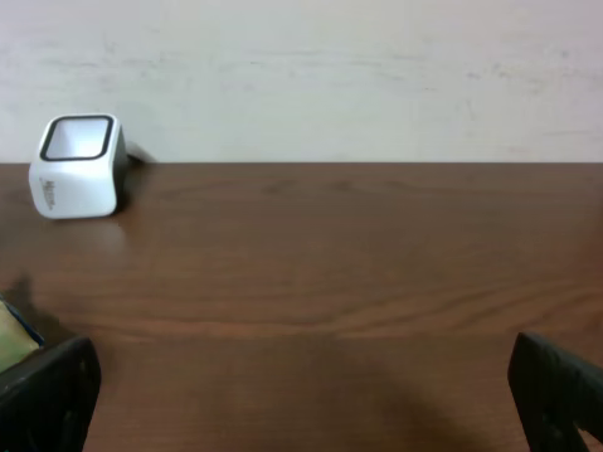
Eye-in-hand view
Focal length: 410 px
What's the distance from my viewpoint to pixel (378,295) in mm? Answer in JSON. Answer: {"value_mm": 359}
What is the distance between the camera and pixel (375,364) in mm? Answer in JSON. Answer: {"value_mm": 296}
So how far away from us is pixel (355,131) in this picture in mm? Answer in JSON. Answer: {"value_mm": 588}
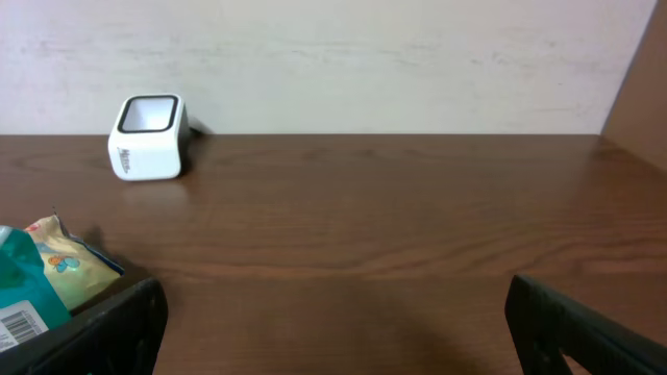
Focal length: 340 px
What's the distance from my viewpoint to pixel (156,164) in mm? Answer in JSON. Answer: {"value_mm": 448}
What is the distance between the camera and pixel (159,339) in mm? Answer in JSON. Answer: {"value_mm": 91}
So how far away from us is pixel (530,188) in this picture in mm? Answer in JSON. Answer: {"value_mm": 461}
